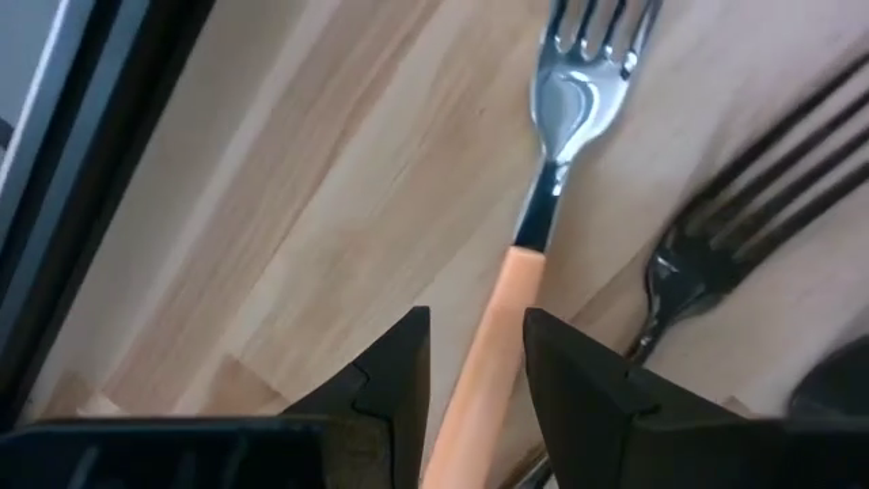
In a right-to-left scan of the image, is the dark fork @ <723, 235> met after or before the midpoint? before
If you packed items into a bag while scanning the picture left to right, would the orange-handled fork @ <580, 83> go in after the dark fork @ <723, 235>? no
